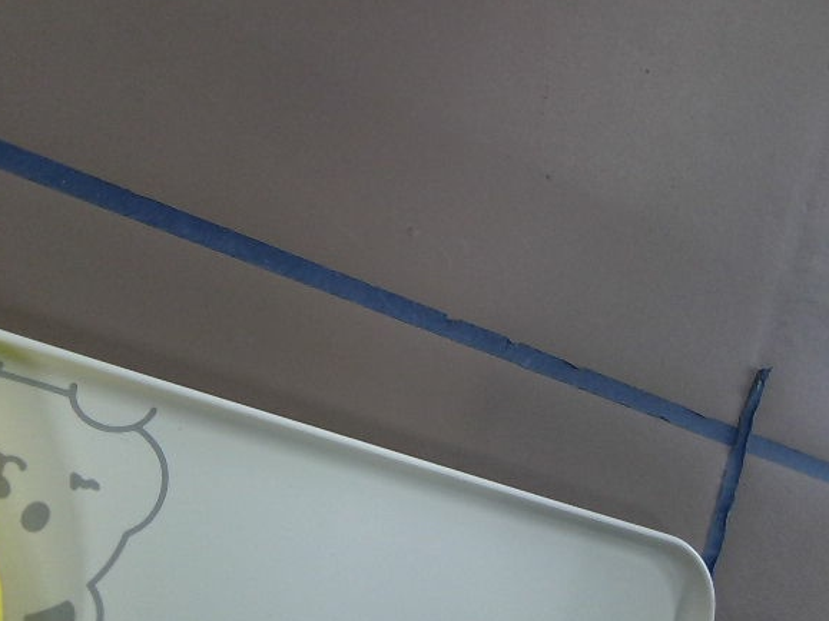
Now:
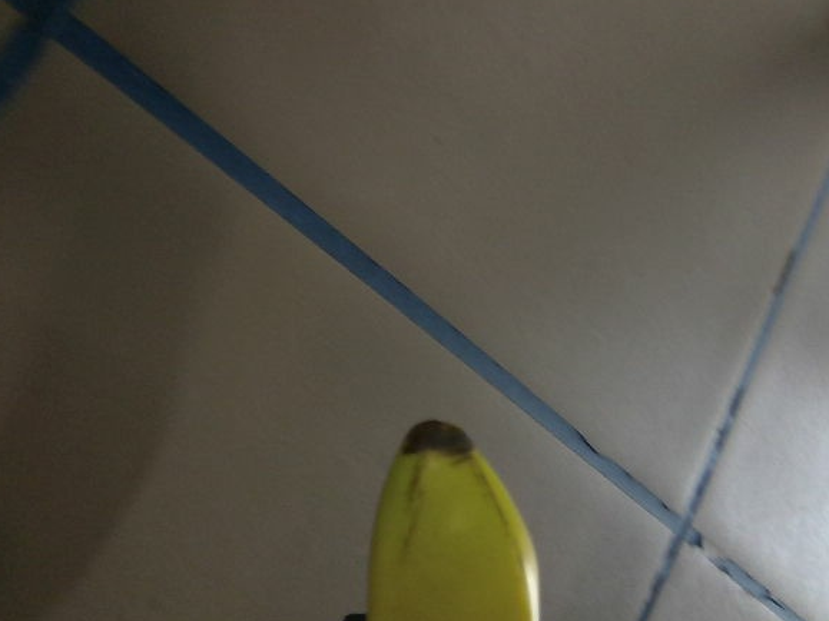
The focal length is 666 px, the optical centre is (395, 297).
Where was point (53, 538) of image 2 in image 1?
out of view
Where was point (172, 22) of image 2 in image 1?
[794, 410]
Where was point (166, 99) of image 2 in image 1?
[803, 459]
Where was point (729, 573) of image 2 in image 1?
out of view
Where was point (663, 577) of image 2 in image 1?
out of view
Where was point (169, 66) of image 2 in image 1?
[798, 438]
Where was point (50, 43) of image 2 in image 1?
[744, 458]
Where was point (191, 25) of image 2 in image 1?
[802, 406]
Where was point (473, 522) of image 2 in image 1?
out of view
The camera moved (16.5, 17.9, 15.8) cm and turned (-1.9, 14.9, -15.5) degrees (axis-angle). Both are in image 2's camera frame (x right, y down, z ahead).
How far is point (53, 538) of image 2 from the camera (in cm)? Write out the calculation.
In image 1: out of view, so can't triangulate
Depth ≈ 22.1 cm
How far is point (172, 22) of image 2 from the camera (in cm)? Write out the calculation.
In image 1: (794, 410)
Lens distortion: small
Without the rotation = (794, 410) rotated by (1.9, -14.9, 15.5) degrees = (551, 447)
Disparity in y = 447 − 22 = 425 px
Pixels from centre = 447 − 297 = 150 px
Depth = (focal length × move down − pixels from centre × move ahead) ÷ disparity = (666 × 17.9 − 150 × 15.8) ÷ 425 = (11921.4 − 2370) ÷ 425 = 9551.4 ÷ 425 = 22.5 cm
